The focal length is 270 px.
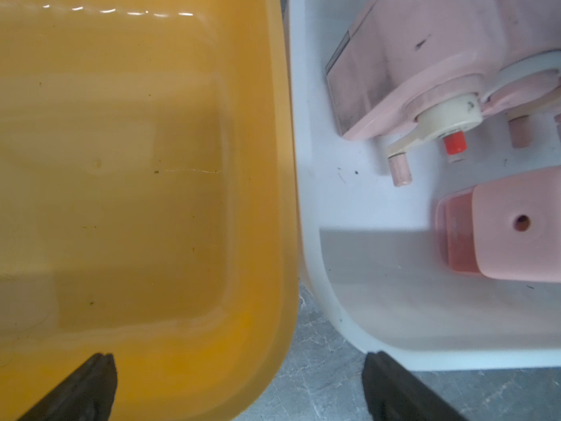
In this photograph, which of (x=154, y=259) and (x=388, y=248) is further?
(x=388, y=248)

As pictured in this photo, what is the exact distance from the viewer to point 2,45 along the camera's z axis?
153 millimetres

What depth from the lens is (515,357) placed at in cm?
13.8

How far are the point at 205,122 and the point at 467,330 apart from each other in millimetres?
191

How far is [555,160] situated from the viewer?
0.852 ft

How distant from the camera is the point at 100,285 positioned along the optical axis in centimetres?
15.3

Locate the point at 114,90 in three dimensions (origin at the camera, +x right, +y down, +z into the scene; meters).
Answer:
(-0.116, -0.078, 0.170)

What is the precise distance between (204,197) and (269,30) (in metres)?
0.099

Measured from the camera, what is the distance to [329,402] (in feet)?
0.610

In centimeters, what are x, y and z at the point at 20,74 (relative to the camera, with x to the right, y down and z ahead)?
(-17.4, -8.6, 15.4)

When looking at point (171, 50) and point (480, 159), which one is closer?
point (171, 50)

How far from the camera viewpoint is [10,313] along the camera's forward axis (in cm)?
13.7

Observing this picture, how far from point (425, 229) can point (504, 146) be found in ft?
0.321

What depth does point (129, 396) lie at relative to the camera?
10.6cm

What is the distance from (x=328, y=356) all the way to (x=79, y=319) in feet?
0.538

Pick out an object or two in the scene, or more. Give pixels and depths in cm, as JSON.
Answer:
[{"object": "white storage box", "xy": [334, 302], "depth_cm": 11.8}, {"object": "yellow tub", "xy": [64, 156], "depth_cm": 15.6}]

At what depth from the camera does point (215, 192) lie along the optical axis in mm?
180

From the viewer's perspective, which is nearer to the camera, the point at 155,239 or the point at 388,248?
the point at 155,239
